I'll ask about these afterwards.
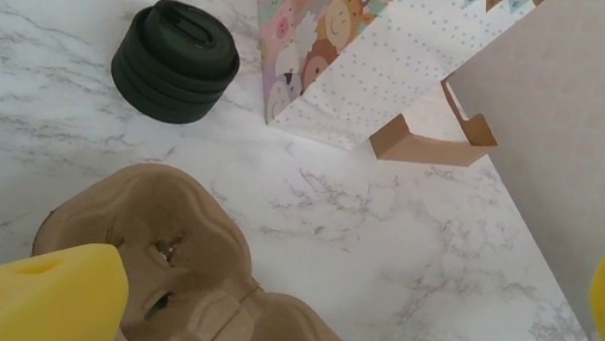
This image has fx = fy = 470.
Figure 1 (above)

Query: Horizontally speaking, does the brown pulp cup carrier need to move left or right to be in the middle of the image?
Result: Right.
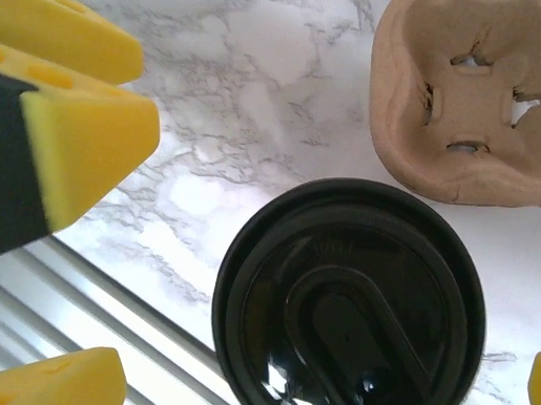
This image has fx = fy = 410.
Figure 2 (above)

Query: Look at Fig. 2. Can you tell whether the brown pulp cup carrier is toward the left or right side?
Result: Right.
